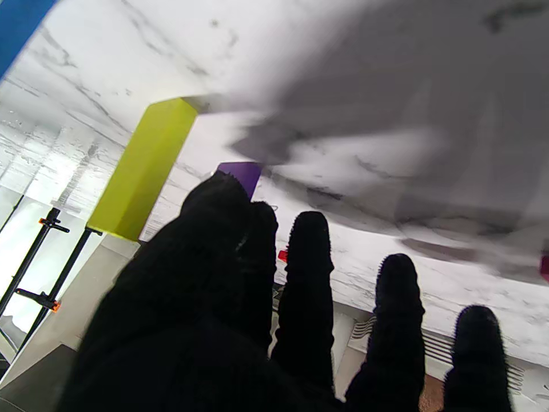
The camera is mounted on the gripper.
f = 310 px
From where the picture was taken, the yellow domino at (144, 166) is about 89 mm away.
The yellow domino at (144, 166) and point (363, 190) are 68 mm apart.
The Euclidean distance from point (480, 234) to point (475, 265) measures 39 mm.
From the lens, point (480, 234) is about 102 mm away.
From the viewpoint of this photo, point (475, 265) is 132 mm away.
Of point (73, 318) and point (59, 259), the lower depth value goes to point (73, 318).
